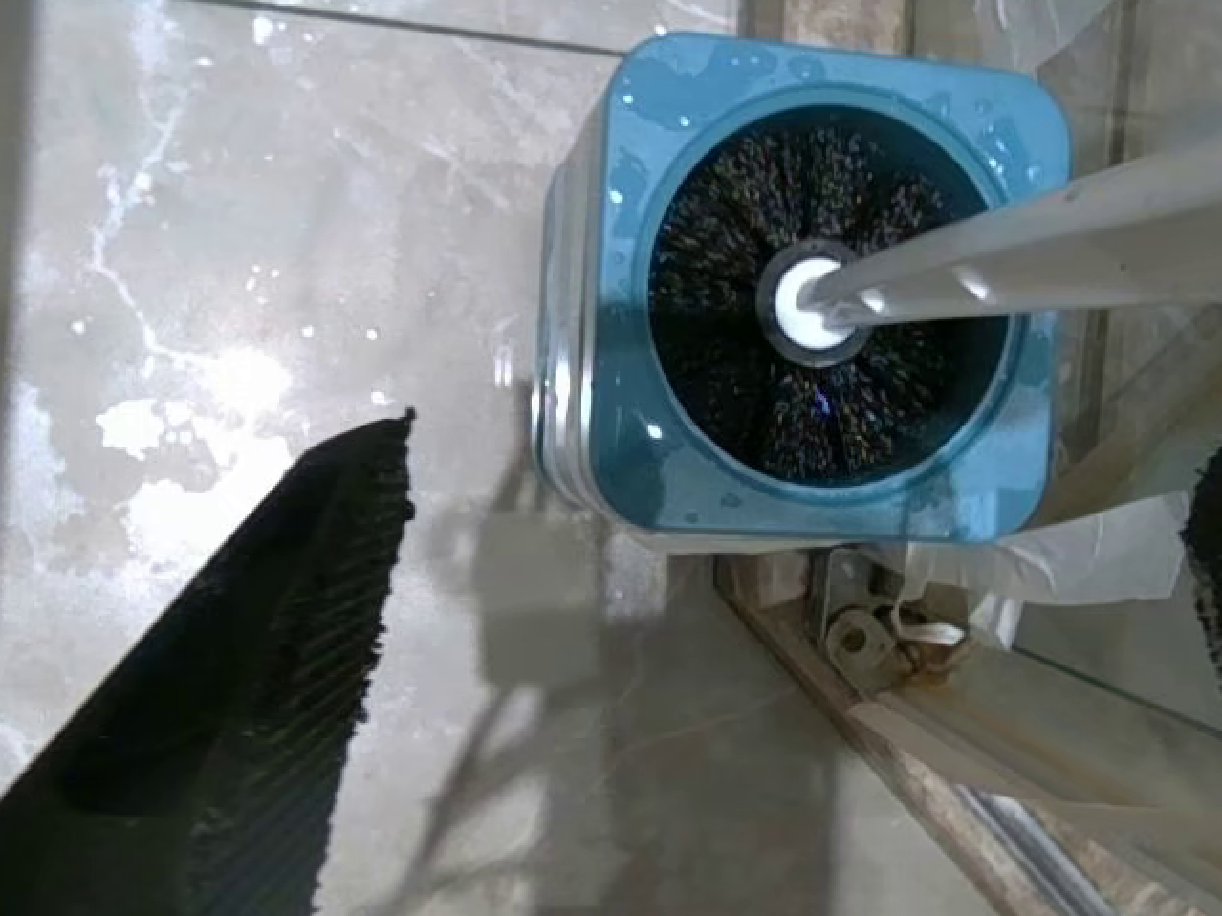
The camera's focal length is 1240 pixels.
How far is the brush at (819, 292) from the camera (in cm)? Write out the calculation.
True size ≈ 7.9 cm
Opposite edges: (782, 115), (860, 482)
Size in the image = √((860 - 782)² + (482 - 115)²) = 375 px
Depth = focal length · true size / size in the image = 1240 · 7.9 / 375 = 26.1 cm
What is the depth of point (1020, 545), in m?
0.29
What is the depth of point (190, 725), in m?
0.09
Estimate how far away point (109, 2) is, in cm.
37.8
